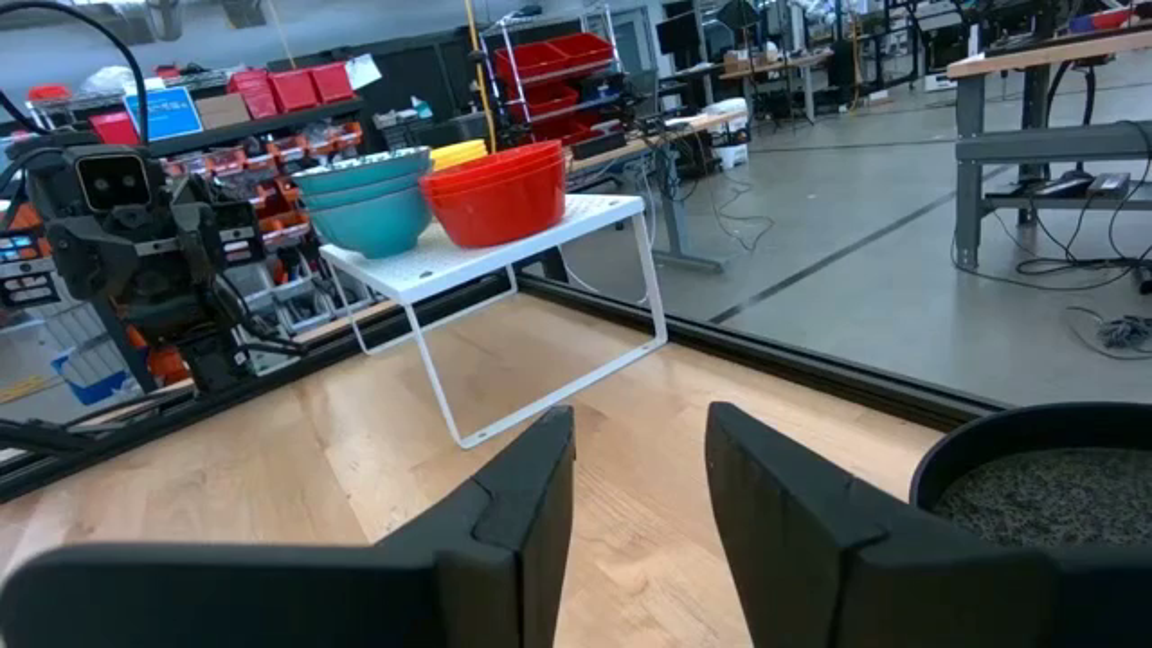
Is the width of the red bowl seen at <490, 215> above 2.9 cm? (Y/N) Y
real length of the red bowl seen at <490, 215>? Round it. Looks like 10 cm.
